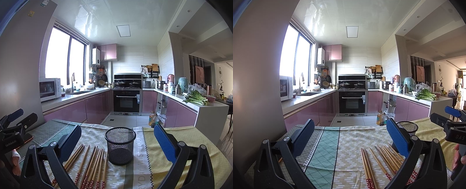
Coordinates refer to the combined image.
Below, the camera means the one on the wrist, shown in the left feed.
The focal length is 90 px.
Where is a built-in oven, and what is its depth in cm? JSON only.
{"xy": [126, 100], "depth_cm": 256.6}
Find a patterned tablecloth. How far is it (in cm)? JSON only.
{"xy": [145, 167], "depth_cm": 20.6}
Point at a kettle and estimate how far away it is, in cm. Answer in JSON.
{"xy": [183, 82], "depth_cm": 132.3}
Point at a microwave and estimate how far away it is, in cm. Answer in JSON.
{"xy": [49, 89], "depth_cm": 79.7}
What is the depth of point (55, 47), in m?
1.185
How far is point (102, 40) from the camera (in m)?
2.241
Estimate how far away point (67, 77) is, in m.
1.708
